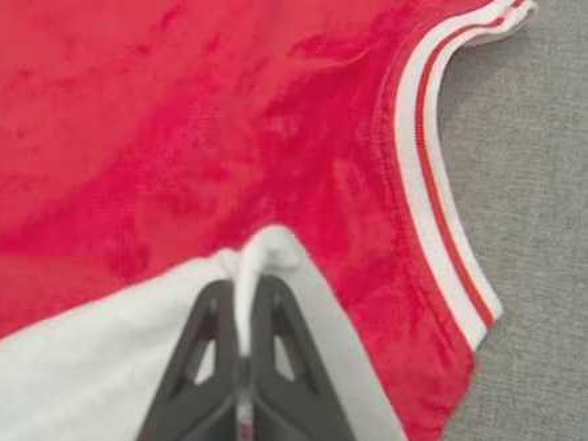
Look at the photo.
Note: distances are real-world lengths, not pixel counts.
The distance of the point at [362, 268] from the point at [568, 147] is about 9cm.
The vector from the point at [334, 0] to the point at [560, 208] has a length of 12cm.
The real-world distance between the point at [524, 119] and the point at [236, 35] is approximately 12cm.
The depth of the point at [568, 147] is 25cm.
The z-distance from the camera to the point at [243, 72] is 27cm.
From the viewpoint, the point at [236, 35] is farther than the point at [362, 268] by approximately 5cm.
